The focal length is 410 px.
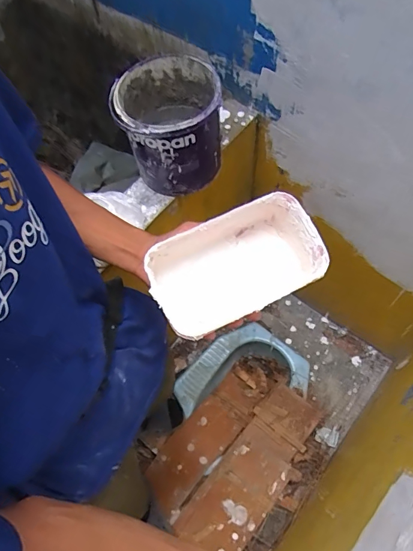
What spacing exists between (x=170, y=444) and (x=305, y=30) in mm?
1146

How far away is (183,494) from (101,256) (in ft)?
3.311

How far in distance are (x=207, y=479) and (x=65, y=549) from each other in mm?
964

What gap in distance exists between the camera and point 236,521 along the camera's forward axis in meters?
1.173

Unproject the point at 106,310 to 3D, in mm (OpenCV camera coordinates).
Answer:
(-131, 45, 530)

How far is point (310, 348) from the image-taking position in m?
1.411

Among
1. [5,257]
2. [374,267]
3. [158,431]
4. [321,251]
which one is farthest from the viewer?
[158,431]

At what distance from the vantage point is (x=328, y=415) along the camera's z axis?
1.322 meters

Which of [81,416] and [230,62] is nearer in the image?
[81,416]

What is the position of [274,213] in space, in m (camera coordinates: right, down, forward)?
(0.083, -0.075, 0.494)

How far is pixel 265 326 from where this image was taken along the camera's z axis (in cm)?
143.5

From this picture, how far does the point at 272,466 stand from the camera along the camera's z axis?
1.211 m

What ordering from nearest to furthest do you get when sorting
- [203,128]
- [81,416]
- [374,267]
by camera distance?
[81,416]
[203,128]
[374,267]

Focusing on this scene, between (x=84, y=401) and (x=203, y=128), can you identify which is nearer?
(x=84, y=401)

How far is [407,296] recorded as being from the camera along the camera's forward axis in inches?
40.90

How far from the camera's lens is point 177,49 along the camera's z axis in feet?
2.971

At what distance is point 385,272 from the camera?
1.026 metres

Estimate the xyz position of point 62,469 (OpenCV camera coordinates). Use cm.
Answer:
(-17.1, 23.0, 48.1)

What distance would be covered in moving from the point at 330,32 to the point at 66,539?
754 mm

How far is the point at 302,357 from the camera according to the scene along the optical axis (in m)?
1.391

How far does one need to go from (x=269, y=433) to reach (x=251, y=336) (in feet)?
1.067

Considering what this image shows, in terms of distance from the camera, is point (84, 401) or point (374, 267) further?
point (374, 267)
